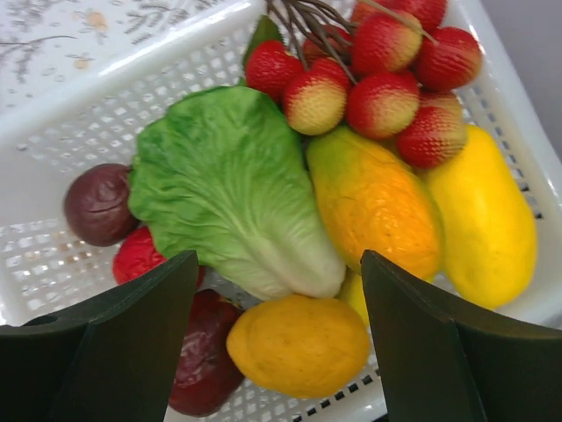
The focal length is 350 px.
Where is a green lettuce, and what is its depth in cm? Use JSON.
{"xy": [221, 186], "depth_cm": 20.7}
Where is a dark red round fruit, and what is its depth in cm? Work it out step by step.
Position in the image: (98, 215)
Opposite edges: (93, 167), (105, 245)
Size in pixels = √((105 - 93)² + (245 - 167)²) = 79 px
Actual size ≈ 5.9 cm
Depth = focal length · actual size / size in pixels = 350 · 5.9 / 79 = 26.1 cm
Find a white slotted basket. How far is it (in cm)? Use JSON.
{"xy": [84, 123], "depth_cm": 22.2}
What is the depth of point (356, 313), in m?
0.217
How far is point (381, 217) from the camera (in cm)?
18.4
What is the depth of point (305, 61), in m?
0.213
